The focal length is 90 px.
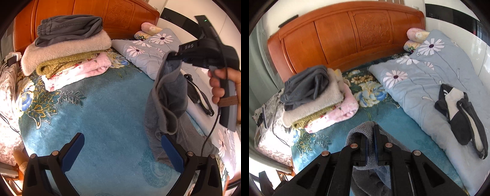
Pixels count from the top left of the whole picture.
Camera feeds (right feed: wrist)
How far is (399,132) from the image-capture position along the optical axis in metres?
0.36

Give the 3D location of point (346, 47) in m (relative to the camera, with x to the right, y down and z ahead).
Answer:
(-0.172, -0.422, 0.591)

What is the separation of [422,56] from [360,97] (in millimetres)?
578

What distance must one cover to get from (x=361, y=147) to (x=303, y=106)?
306 millimetres

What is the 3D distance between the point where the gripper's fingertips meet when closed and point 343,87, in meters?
0.26

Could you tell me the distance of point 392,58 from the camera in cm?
76.3

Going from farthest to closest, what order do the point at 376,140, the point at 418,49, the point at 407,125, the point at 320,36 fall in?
the point at 418,49 > the point at 320,36 > the point at 407,125 > the point at 376,140

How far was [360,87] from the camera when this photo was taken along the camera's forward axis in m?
0.56

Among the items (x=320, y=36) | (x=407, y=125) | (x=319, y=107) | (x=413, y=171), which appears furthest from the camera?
(x=320, y=36)

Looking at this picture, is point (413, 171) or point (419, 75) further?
point (419, 75)

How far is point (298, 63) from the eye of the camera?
0.49 m

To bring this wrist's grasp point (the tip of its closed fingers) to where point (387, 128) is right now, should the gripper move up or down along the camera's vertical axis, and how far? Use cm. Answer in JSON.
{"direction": "down", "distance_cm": 7.0}

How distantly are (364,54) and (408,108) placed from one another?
575 millimetres

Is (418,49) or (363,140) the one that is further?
(418,49)

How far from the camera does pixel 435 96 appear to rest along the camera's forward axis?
38.4 centimetres

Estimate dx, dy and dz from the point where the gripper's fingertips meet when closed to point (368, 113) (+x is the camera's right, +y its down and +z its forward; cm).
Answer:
(-0.6, 1.0, 31.3)

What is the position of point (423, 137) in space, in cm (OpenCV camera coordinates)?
(22.6, 14.3, 32.0)

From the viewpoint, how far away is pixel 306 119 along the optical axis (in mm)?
304

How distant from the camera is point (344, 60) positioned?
2.160ft

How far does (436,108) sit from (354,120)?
388 millimetres

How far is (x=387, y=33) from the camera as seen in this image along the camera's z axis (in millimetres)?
642

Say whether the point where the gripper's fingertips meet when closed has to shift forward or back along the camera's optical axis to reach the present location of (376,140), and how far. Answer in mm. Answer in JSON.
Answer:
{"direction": "back", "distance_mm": 43}

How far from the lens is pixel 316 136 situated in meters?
0.38

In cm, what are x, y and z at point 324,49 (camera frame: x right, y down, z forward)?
(-31.8, -38.7, 52.9)

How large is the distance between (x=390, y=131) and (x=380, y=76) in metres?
0.31

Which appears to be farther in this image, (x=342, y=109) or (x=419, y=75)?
(x=419, y=75)

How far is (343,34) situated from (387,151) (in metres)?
0.72
